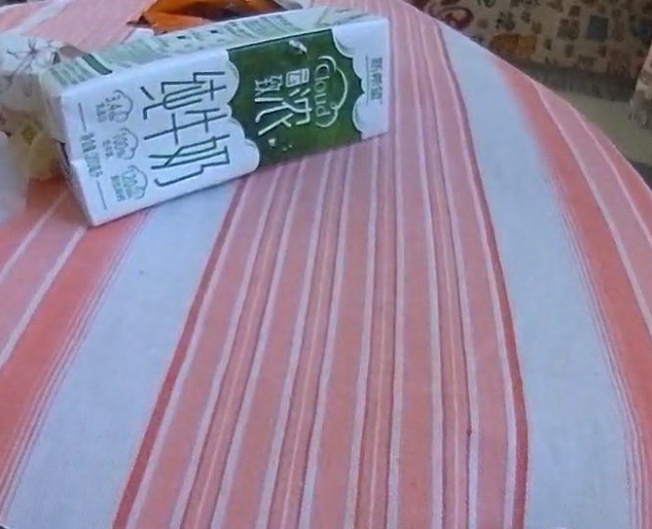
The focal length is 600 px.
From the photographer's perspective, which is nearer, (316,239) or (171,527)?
(171,527)

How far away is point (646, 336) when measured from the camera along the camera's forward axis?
0.151 meters

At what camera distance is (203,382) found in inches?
5.24

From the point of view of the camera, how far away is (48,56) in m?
0.202

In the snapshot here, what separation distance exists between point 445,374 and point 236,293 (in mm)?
58

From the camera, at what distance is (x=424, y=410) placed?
0.129 m

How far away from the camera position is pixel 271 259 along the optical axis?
0.552 feet

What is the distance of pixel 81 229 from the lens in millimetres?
179

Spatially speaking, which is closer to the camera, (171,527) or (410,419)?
(171,527)

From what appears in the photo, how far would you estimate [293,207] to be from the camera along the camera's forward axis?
18.9 centimetres

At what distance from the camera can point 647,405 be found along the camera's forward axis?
0.132 meters

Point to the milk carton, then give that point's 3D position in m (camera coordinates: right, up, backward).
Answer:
(226, 123), at (-0.031, 0.046, -0.188)

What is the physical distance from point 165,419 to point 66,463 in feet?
0.079

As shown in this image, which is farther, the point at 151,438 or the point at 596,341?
the point at 596,341

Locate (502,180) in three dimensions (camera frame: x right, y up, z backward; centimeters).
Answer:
(6.3, 3.1, -20.6)

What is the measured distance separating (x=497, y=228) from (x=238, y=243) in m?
0.080

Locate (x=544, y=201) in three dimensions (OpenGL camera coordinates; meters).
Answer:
(0.075, 0.024, -0.198)

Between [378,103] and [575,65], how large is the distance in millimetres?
911
